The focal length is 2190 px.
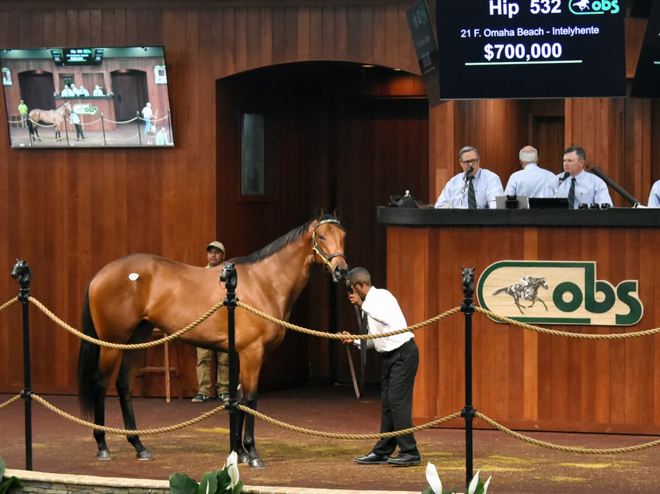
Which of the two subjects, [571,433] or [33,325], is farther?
[33,325]

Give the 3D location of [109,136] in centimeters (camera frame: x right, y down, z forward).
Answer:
(-206, -103, 2044)

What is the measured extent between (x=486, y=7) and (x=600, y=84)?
3.56 feet

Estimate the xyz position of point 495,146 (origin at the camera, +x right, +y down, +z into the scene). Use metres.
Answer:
(1.71, -1.03, 22.68)

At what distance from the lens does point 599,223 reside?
17.0m

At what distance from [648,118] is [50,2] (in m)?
6.31

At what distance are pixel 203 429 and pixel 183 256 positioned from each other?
3263 mm

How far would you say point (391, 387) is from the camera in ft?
48.8

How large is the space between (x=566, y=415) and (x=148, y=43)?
5687 mm

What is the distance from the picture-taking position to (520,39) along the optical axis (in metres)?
17.2

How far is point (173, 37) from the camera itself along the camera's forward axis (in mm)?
20327

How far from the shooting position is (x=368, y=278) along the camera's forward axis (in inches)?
590

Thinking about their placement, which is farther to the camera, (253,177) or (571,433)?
(253,177)

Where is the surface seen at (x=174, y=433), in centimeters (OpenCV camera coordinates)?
(-123, 147, 1727)

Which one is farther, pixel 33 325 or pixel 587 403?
pixel 33 325

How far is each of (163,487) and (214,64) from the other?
8205mm

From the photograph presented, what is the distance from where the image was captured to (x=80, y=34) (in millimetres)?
20477

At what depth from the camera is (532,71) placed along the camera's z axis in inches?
677

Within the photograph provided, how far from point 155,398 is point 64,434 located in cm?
336

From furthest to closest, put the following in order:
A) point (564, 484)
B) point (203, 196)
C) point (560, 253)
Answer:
point (203, 196)
point (560, 253)
point (564, 484)

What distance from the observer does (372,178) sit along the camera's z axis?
22772 millimetres

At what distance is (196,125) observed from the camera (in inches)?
803

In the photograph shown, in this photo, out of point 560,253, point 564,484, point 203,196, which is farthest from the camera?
point 203,196
